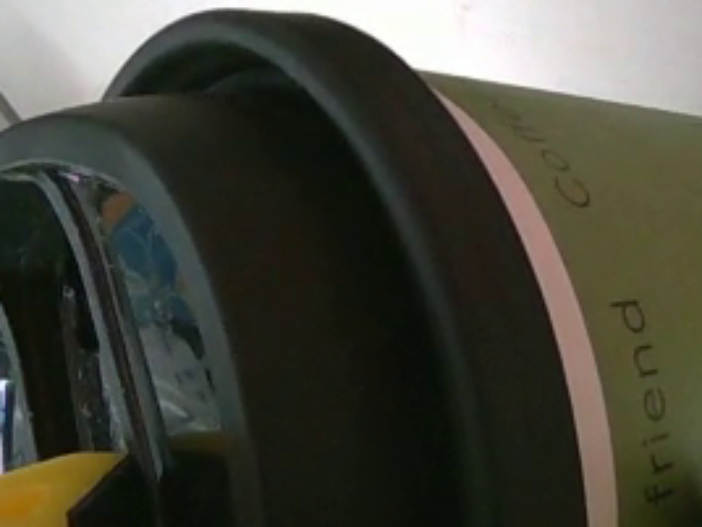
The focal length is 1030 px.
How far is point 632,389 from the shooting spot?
0.09m

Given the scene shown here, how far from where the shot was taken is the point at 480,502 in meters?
0.08

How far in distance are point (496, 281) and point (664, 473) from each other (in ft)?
0.08

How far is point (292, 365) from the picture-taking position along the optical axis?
8.1 centimetres

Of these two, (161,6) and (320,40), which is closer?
(320,40)

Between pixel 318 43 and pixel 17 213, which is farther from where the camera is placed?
pixel 17 213

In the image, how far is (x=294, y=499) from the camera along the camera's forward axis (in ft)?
0.27

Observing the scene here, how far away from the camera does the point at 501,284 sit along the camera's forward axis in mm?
85

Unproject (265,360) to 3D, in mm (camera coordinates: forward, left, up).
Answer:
(80, 6, -7)

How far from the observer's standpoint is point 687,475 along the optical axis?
0.315 ft

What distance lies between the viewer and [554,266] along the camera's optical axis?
9.0 cm

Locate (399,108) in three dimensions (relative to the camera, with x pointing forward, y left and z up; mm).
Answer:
(86, -4, 13)

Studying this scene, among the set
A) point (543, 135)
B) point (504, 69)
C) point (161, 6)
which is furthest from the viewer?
point (161, 6)

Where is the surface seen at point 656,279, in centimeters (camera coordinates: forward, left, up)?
(9.8, -2.9, -0.1)

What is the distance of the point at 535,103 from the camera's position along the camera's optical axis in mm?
114

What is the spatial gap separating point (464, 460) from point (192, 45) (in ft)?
0.17

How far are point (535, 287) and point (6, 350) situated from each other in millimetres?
67

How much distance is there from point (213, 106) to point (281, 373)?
28 millimetres

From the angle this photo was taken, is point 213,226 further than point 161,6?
No

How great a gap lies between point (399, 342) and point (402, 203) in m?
0.01

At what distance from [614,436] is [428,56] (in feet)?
0.54

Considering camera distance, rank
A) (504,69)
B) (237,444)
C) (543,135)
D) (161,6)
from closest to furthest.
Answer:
1. (237,444)
2. (543,135)
3. (504,69)
4. (161,6)

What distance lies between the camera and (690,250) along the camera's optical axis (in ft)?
0.34
